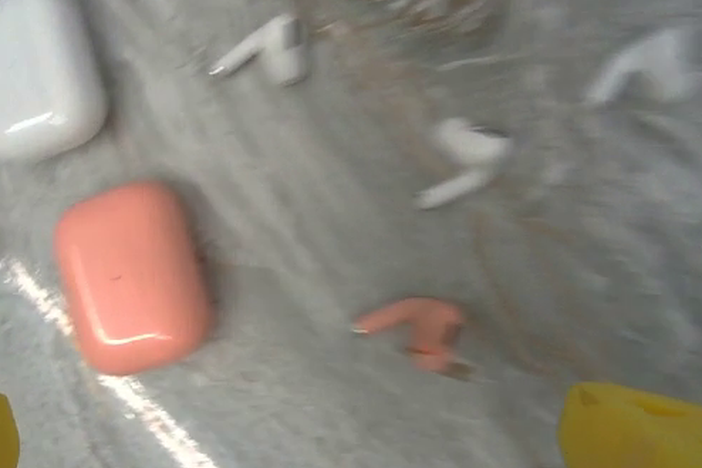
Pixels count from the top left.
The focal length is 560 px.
After a quarter turn to the left, which edge would the white charging case @ (26, 46) be closer to, the bottom or top?
bottom

Panning which way, right or left, would carry the white charging case @ (26, 46) out of view before it ever reaches the centre?
right

